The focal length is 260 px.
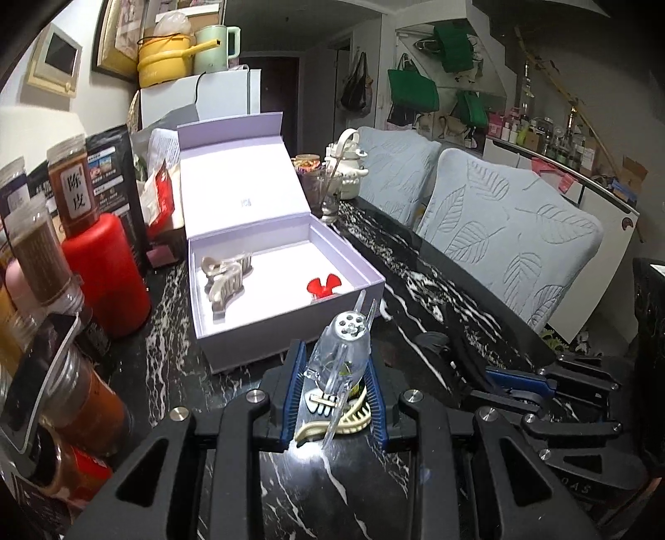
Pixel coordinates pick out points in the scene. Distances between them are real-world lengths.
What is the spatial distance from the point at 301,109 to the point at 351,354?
13.360 ft

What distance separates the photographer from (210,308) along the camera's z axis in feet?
1.053

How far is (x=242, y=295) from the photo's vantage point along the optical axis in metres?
0.348

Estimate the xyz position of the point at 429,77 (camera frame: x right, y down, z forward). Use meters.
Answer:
(0.869, -1.788, 1.580)

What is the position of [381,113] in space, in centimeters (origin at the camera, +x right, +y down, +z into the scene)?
(40.3, -132.9, 168.3)

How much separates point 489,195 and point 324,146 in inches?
122.46

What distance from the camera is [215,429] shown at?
6.6 centimetres

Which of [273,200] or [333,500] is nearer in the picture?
[333,500]

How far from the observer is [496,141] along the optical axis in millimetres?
1262

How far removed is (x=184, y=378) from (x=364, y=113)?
2365 mm

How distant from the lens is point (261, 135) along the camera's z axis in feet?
1.561

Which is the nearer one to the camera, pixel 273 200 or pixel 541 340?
pixel 541 340

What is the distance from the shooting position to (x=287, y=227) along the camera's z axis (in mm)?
442

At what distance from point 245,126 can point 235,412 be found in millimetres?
540

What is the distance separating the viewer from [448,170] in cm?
54.4

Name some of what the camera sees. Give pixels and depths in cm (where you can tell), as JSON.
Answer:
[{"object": "clear plastic hair clip", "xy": [343, 350]}, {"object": "red bottle", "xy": [105, 274]}, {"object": "small red clip", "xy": [334, 282], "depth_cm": 33.0}, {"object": "open lilac box", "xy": [290, 328], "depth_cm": 26.6}]

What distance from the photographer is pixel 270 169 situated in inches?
17.77

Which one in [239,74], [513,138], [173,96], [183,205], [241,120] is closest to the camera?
[183,205]
